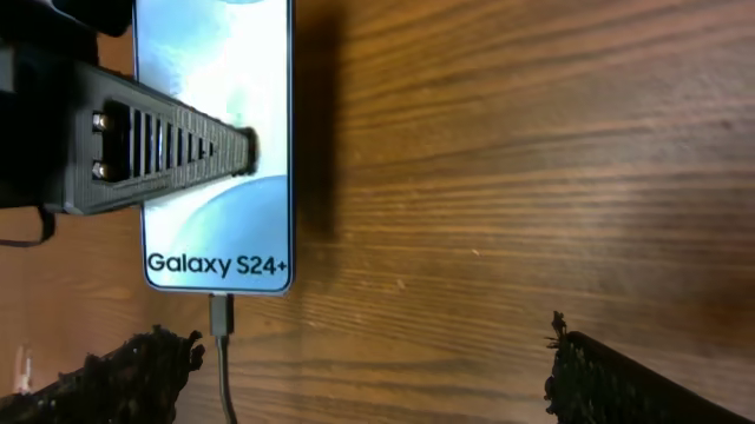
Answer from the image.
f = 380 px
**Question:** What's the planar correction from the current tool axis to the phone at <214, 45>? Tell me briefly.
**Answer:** Move the gripper 74 mm left and 68 mm up.

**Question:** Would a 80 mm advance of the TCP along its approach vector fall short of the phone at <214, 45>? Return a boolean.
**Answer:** True

